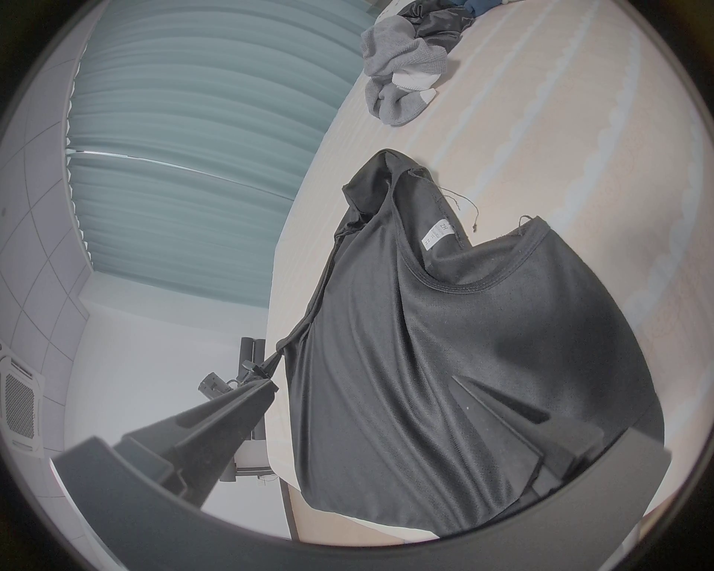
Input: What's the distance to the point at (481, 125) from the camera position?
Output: 143 millimetres.
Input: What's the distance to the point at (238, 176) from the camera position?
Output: 1260 millimetres.
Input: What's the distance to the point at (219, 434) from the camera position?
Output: 45 millimetres.
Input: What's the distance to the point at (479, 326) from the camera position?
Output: 129 millimetres.
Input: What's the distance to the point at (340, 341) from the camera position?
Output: 294 millimetres.
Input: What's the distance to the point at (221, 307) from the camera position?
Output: 2288 millimetres.
